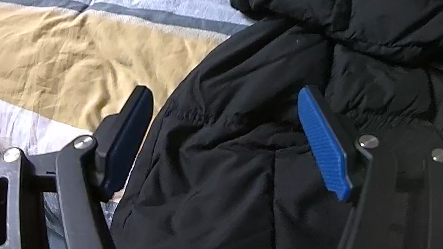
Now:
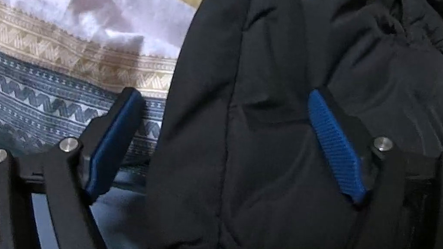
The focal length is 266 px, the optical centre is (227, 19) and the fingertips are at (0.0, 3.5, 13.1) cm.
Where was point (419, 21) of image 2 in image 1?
[349, 112]
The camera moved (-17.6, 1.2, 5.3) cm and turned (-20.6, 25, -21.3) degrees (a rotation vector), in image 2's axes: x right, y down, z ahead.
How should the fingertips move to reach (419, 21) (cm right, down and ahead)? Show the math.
Match in image 1: (349, 112)
Lens distortion: too large to triangulate
Depth by eye ~ 18.0 cm
Right of the camera ~ 16.1 cm
Down from the camera ~ 0.2 cm
Offset = (right, down, depth) - fingertips = (16.1, 0.2, 18.0) - (0.0, 3.5, 13.1) = (16.1, -3.3, 4.9) cm
Between the fingers? no
